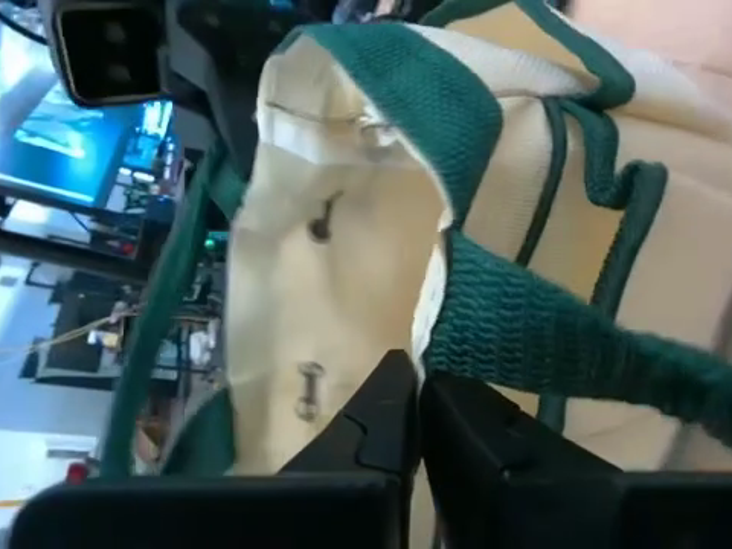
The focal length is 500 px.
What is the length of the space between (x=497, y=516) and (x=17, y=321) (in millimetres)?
5652

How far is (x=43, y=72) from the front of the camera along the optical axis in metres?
0.999

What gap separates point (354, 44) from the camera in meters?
0.117

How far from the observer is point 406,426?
0.072 m

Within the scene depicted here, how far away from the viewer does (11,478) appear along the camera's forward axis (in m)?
4.677

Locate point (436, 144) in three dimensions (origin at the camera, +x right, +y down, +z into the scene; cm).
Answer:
(1.5, -2.8, 10.7)

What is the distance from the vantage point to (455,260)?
101mm

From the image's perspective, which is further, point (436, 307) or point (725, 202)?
point (725, 202)

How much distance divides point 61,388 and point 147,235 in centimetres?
480.3

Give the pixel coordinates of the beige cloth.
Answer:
[363, 275]

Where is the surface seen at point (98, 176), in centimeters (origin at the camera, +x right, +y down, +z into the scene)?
(-45.4, -16.7, 82.8)

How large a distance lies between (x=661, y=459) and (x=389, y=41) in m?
0.190

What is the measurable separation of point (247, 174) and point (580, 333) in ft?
0.377

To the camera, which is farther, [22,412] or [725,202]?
[22,412]

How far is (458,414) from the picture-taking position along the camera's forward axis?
0.073m

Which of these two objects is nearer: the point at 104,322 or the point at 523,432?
the point at 523,432

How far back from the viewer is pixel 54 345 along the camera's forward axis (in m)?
4.393

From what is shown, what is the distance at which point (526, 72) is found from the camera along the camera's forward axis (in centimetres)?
14.2
